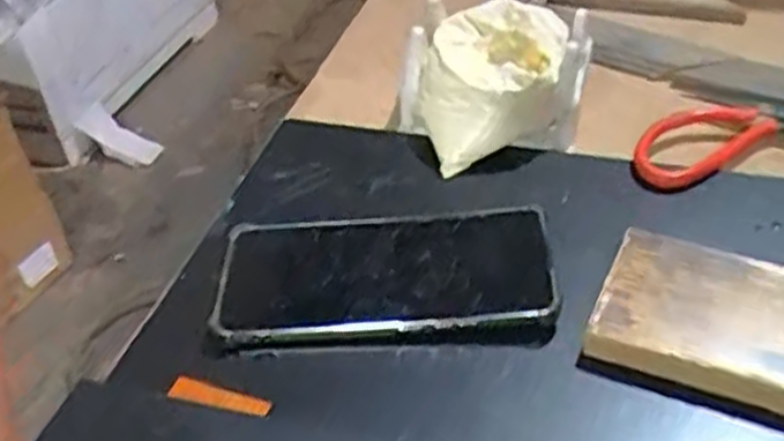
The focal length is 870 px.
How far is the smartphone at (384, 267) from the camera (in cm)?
43.3
